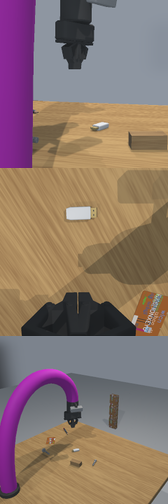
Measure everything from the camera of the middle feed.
Q1. how far left or right do the fingers have to go to be in line with the card at pixel [150, 313]
A1. Right by 12.7 cm.

Q2. how far left or right do the fingers have to go to be in line with the plug at pixel [81, 213]
A2. Right by 0.5 cm.

Q3. Up-down offset from the TCP line to the card at pixel [150, 313], per the wrist camera?
A3. Down by 8.6 cm.

